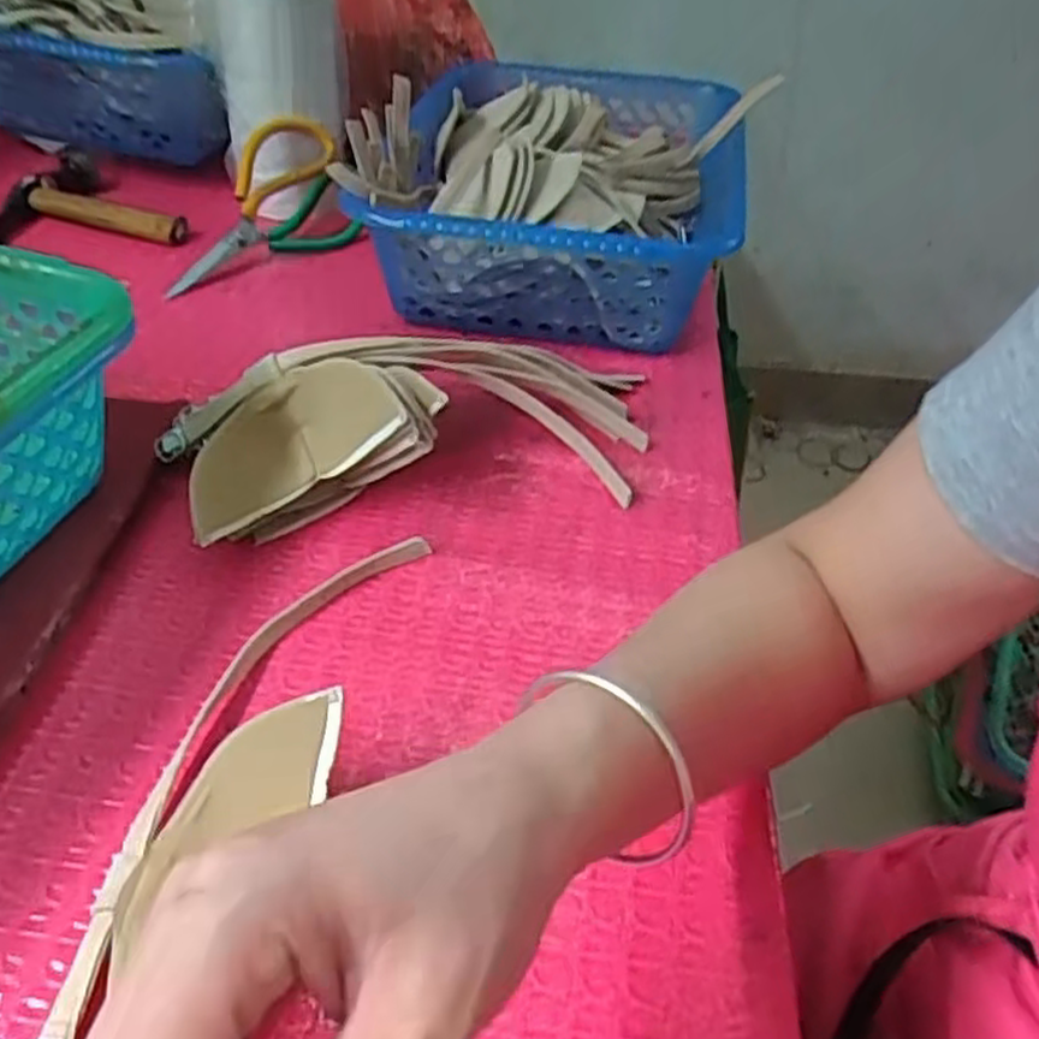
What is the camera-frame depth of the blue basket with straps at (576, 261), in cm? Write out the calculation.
Edge pixels: (340, 198), (746, 218)
Actual size parallel to the image plane: about 30.5 cm
Size in the image = sqrt((746 - 340)^2 + (218 - 198)^2) = 406 px
Focal length: about 920 px
Distance = focal length * actual size / size in the image = 920 * 30.5 / 406 = 69.1 cm
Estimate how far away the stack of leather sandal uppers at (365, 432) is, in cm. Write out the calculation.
Edge pixels: (155, 454), (628, 408)
Actual size parallel to the image plane: about 26.1 cm
Size in the image = sqrt((628 - 155)^2 + (454 - 408)^2) = 475 px
Distance = focal length * actual size / size in the image = 920 * 26.1 / 475 = 50.6 cm
